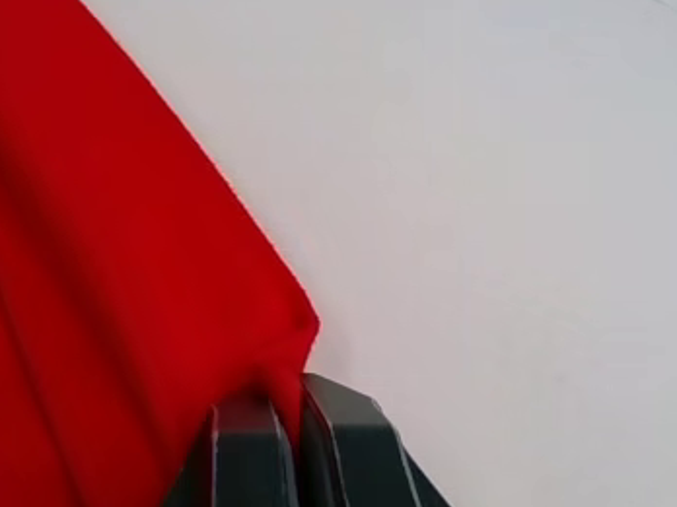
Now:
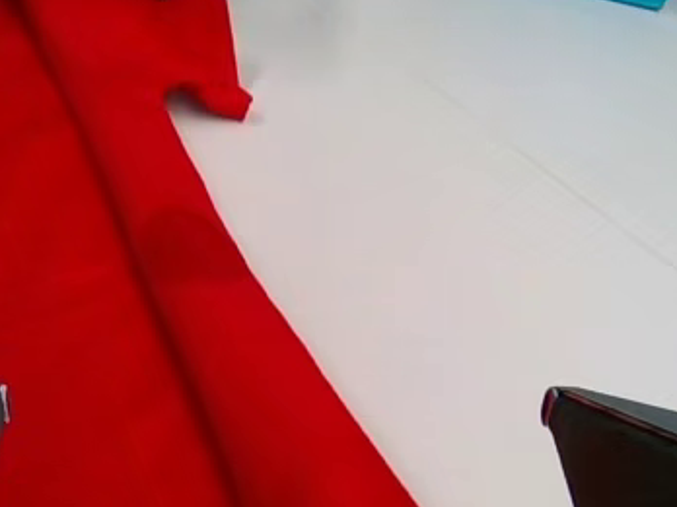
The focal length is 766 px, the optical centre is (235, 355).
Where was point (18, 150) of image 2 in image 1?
out of view
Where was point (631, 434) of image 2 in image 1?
on the gripper
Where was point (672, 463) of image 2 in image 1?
on the gripper
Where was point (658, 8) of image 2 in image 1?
out of view
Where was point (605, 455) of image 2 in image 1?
on the gripper
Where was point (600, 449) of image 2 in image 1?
on the gripper
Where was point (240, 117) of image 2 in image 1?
out of view
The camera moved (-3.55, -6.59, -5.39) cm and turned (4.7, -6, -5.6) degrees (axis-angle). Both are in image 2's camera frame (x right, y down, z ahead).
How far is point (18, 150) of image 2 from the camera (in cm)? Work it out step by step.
Match in image 1: out of view, so can't triangulate
Depth ≈ 27.7 cm
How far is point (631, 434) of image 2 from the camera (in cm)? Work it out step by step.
Match in image 1: it moves with the camera, so can't triangulate
Depth ≈ 8.2 cm
